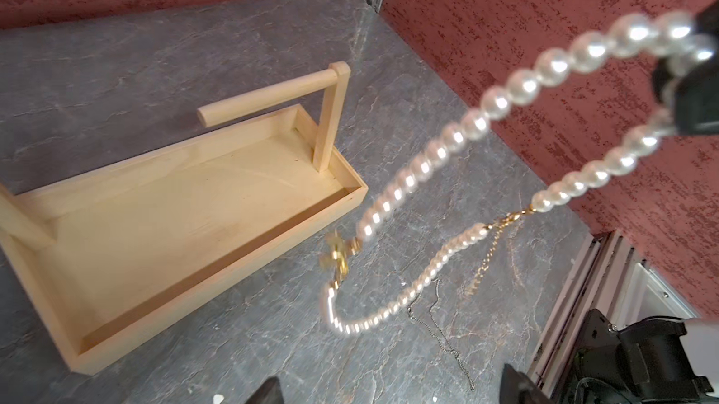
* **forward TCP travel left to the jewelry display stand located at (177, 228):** 22.0 centimetres
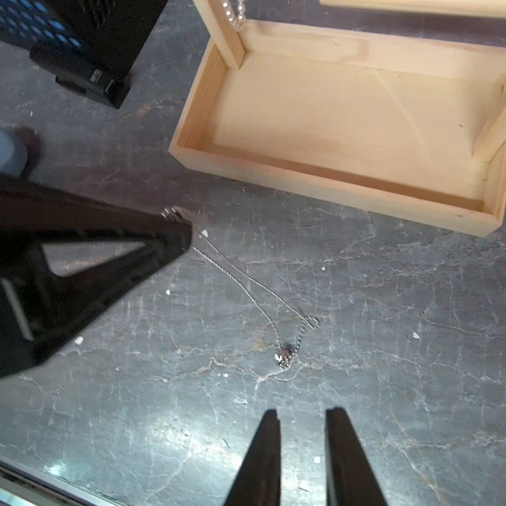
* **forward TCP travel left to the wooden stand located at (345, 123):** 28.6 centimetres
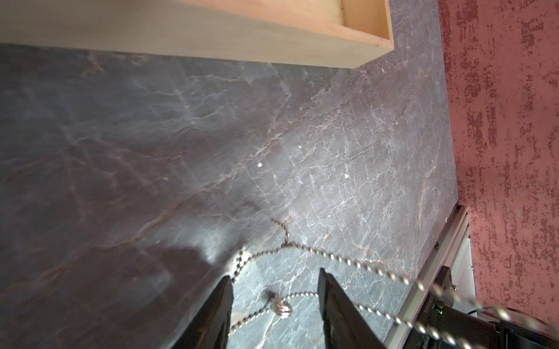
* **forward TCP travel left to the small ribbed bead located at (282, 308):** 1.8 centimetres
